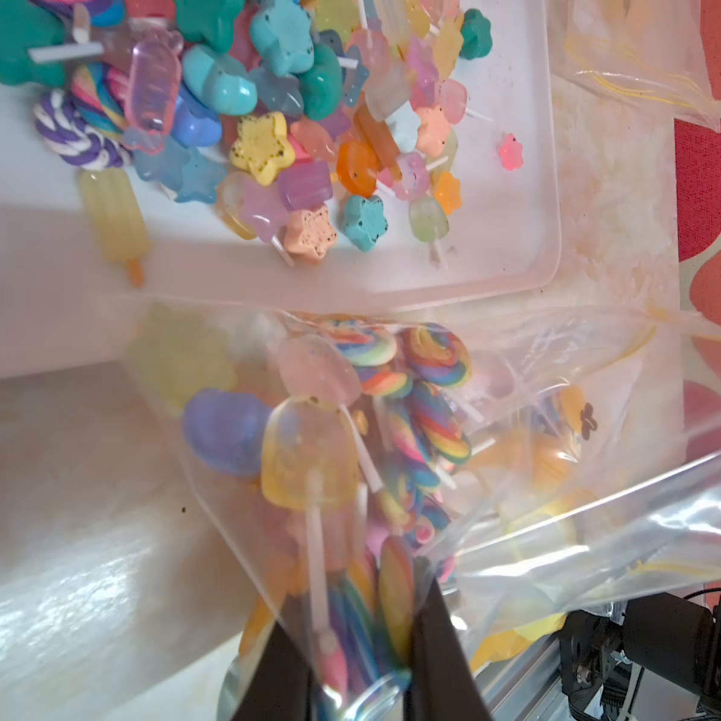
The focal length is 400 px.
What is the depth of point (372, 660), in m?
0.066
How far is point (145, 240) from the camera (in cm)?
13.6
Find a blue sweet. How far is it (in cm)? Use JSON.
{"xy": [282, 23], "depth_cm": 13.3}
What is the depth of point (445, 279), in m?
0.231
